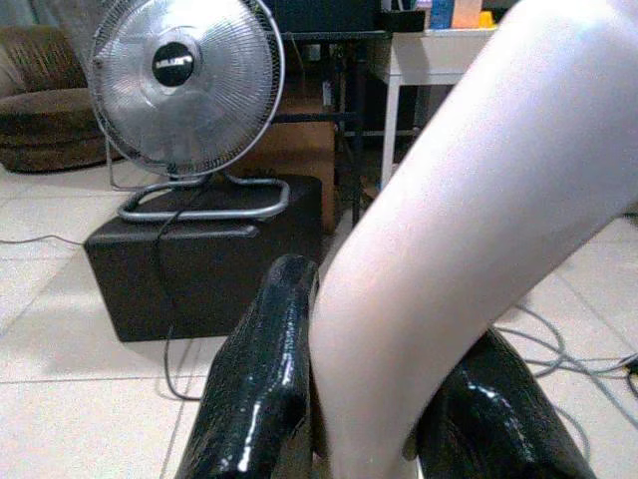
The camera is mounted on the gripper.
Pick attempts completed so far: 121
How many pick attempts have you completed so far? I have completed 121 pick attempts so far.
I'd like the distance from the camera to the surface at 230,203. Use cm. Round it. 88
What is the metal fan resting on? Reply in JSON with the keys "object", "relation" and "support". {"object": "metal fan", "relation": "on", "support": "black box"}
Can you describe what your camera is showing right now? A smooth, pale, curved object fills much of the view between two shiny black gripper fingers, with a room behind it containing a fan, tables, cables and a brown seat on a tiled floor.
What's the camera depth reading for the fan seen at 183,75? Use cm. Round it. 75
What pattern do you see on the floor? Large pale tiles with thin grout lines
